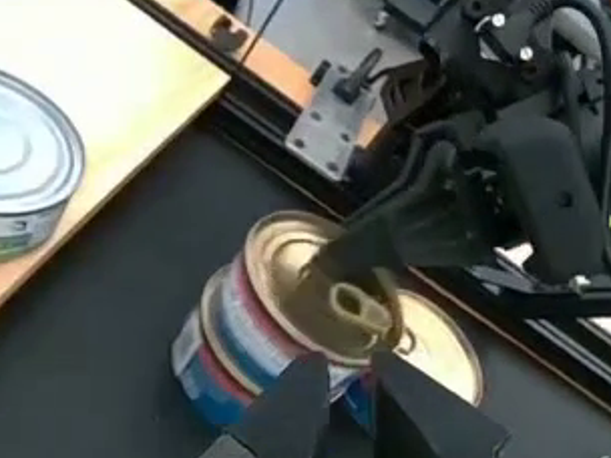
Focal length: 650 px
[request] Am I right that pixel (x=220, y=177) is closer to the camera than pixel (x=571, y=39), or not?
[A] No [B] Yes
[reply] [A] No
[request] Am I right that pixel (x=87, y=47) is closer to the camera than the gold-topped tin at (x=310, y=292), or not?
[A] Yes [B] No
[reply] [B] No
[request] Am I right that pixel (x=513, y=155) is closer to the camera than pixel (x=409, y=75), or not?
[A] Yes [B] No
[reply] [A] Yes
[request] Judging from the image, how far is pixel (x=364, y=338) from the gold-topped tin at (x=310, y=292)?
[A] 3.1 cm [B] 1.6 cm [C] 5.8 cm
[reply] [A] 3.1 cm
